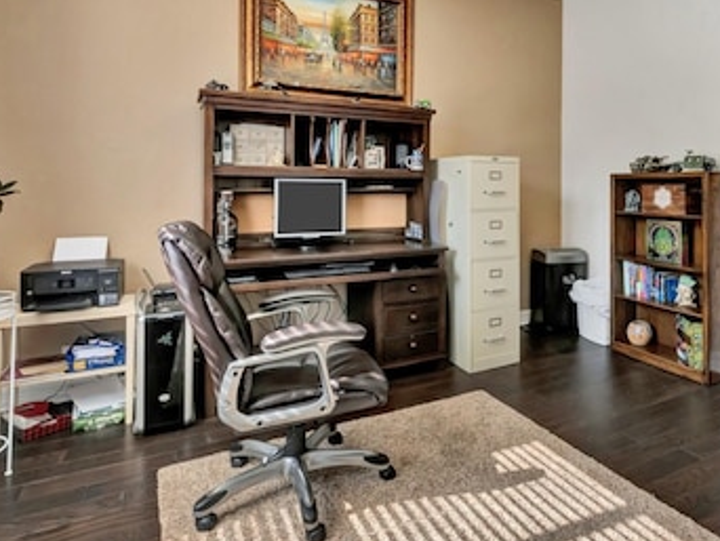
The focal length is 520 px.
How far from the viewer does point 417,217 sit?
3690mm

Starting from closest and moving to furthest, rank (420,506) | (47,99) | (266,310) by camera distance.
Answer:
(420,506) < (266,310) < (47,99)

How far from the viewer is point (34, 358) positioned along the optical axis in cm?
315

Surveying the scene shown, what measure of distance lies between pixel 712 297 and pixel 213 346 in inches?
110

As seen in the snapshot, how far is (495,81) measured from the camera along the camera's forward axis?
157 inches

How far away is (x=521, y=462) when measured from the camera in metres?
2.25

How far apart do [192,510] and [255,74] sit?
240 cm

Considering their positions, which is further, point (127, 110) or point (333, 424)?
point (127, 110)

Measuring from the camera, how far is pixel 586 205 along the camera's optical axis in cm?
407

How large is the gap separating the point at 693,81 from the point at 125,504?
3.75 m

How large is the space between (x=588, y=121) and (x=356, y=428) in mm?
3020

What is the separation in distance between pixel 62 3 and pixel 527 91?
320cm

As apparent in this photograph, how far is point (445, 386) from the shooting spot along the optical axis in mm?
3153

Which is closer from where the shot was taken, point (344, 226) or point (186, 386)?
point (186, 386)

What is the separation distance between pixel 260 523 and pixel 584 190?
3362mm

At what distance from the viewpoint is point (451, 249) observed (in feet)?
11.3

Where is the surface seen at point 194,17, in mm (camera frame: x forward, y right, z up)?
(3239, -967, 1555)

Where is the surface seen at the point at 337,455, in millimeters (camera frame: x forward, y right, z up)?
(2211, -50, -701)

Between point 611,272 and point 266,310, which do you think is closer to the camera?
point 266,310

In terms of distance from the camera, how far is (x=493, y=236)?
3331mm

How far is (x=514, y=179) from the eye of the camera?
3.29 metres

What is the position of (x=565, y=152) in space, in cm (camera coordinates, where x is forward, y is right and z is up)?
(426, 183, 105)

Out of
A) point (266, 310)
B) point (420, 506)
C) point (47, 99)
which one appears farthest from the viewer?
point (47, 99)
